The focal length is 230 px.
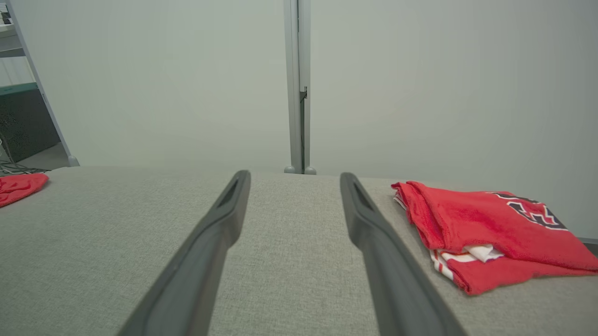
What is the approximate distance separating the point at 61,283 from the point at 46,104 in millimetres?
1026

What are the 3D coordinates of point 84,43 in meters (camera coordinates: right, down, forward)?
(-0.699, -0.399, 0.716)

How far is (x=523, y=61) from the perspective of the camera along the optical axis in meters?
0.519

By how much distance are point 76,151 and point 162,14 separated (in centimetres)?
72.8

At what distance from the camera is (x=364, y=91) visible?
2.046ft

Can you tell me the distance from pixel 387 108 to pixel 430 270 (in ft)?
1.597

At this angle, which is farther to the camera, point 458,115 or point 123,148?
point 123,148

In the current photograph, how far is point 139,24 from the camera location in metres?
0.659

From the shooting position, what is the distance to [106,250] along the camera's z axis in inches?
10.79

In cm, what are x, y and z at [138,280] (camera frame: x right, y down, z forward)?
(-16.9, 12.4, 23.6)

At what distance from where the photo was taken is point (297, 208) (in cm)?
34.5

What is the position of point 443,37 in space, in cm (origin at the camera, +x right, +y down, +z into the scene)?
(35.3, -30.5, 53.5)

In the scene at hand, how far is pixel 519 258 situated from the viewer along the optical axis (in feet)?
0.791

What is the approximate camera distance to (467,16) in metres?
0.507

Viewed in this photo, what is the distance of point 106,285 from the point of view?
232 mm

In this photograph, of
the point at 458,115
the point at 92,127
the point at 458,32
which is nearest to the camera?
the point at 458,32

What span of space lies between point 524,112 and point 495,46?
193 millimetres

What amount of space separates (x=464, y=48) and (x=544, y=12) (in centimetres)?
17.7

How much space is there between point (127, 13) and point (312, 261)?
0.858 meters

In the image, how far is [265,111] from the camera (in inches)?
27.68

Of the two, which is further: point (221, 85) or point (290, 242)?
point (221, 85)

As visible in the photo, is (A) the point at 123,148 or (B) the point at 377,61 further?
(A) the point at 123,148

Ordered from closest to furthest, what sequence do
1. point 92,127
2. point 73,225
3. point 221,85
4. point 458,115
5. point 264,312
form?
point 264,312 < point 73,225 < point 458,115 < point 221,85 < point 92,127
